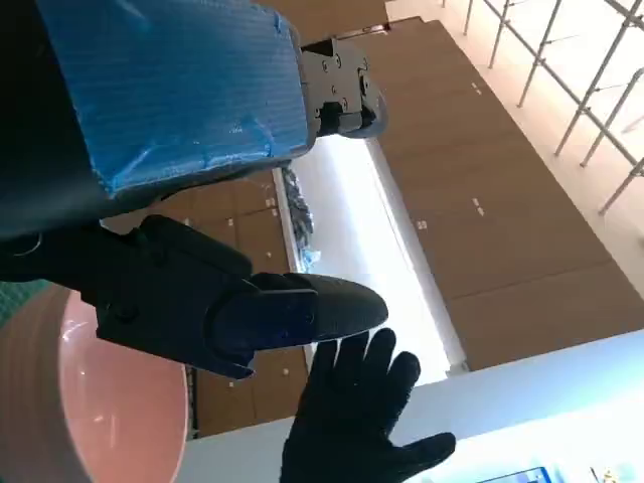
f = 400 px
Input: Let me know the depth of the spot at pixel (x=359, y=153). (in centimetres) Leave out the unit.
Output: 289.4
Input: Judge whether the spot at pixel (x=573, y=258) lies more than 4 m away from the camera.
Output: Nope.
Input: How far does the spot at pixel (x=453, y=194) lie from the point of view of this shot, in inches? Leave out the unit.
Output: 95.0
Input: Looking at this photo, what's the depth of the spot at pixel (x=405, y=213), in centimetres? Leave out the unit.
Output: 247.3
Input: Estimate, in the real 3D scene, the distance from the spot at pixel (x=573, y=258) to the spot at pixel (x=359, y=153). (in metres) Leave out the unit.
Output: 1.524
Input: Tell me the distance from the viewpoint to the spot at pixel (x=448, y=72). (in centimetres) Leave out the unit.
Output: 294.2
